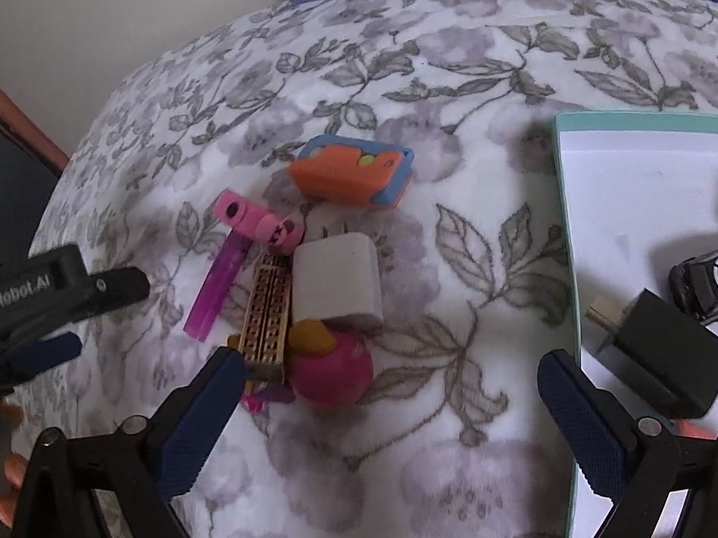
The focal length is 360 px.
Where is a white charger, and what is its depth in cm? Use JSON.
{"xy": [335, 272], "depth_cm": 16.4}
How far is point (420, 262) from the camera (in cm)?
18.1
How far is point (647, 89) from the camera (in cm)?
18.1
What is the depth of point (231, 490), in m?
0.153
